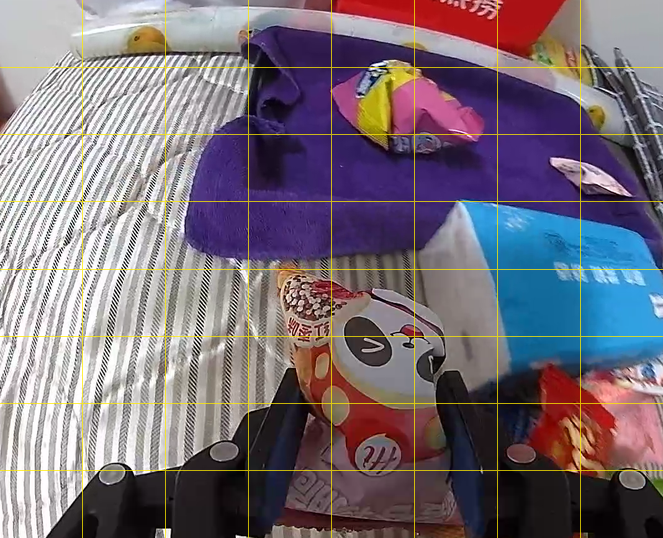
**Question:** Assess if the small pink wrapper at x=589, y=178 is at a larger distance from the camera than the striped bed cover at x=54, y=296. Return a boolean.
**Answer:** True

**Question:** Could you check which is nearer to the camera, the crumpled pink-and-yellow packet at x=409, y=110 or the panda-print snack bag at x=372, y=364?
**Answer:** panda-print snack bag

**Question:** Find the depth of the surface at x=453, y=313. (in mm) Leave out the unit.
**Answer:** 177

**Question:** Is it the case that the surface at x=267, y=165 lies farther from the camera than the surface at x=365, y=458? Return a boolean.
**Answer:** True

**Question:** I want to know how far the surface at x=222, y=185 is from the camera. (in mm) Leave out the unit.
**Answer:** 180

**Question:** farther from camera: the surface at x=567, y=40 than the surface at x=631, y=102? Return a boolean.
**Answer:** True

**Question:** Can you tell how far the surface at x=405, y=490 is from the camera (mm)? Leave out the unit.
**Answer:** 88

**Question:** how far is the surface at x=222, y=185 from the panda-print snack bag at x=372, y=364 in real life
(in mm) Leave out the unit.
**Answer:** 124

